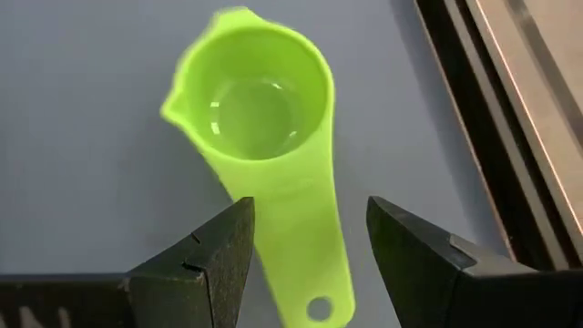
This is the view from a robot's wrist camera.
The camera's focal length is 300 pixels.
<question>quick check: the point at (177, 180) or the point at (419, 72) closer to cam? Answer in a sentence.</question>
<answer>The point at (177, 180) is the nearer one.</answer>
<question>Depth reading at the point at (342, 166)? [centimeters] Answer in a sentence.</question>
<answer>I'd say 15.2cm.</answer>
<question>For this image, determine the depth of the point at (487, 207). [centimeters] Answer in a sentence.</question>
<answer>It's about 15.2cm away.</answer>
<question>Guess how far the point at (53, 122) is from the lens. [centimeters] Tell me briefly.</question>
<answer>Somewhere near 14.8cm.</answer>
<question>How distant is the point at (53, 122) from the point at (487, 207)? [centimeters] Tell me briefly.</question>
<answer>Around 22.7cm.</answer>
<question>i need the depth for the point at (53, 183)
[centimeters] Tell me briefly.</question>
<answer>14.0cm or so.</answer>
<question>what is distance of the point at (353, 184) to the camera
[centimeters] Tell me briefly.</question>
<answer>Maybe 15.0cm.</answer>
